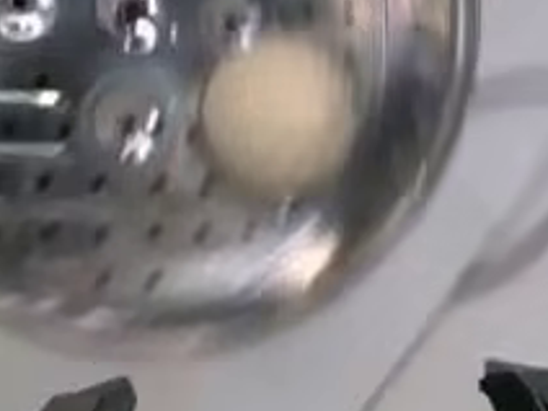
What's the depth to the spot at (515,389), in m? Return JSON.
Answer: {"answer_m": 0.203}
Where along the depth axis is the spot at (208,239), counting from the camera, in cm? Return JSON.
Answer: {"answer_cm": 41.4}
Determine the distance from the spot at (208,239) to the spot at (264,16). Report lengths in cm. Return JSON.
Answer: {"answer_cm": 11.2}
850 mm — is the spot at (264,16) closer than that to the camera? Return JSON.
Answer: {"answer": true}
